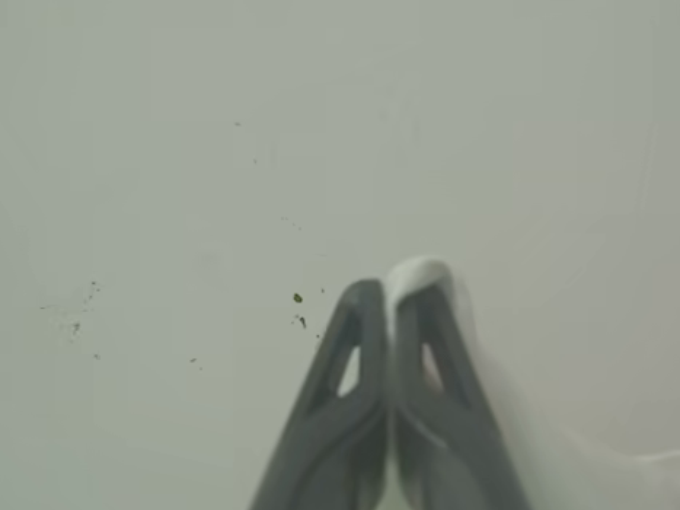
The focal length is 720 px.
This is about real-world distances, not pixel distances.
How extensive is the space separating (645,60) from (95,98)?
0.902ft

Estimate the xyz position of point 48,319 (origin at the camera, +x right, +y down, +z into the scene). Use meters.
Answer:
(-0.136, 0.030, 0.355)

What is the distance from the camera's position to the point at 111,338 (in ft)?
1.16

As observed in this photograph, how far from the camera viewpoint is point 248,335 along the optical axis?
14.05 inches

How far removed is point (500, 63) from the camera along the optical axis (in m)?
0.35

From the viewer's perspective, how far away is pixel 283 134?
35.8 centimetres

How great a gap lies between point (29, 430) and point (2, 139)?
5.49 inches

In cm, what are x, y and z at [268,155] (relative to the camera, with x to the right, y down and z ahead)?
(-3.3, -5.0, 35.8)

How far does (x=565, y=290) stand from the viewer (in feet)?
1.18

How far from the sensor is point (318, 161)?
356mm

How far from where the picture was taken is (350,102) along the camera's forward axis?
0.36 meters

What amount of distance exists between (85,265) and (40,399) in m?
0.07

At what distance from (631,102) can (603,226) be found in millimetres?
65

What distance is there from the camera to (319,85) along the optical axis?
0.36 metres

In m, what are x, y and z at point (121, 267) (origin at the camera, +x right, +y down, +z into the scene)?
(-0.102, 0.006, 0.355)

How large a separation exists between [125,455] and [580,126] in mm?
275

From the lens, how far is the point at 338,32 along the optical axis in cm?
35.6
